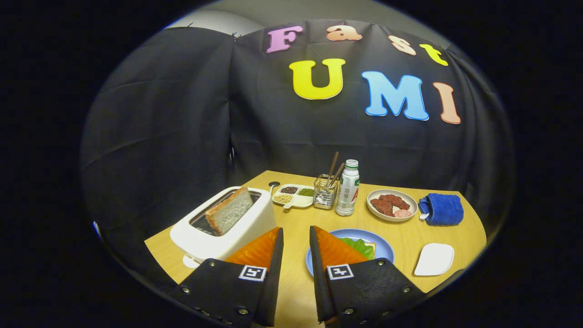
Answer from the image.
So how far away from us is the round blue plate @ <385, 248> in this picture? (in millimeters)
261 mm.
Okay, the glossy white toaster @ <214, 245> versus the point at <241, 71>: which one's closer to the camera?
The glossy white toaster @ <214, 245>.
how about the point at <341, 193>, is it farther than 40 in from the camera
No.
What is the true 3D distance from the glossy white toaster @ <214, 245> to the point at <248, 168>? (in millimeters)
894 mm.
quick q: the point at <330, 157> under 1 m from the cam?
Yes.
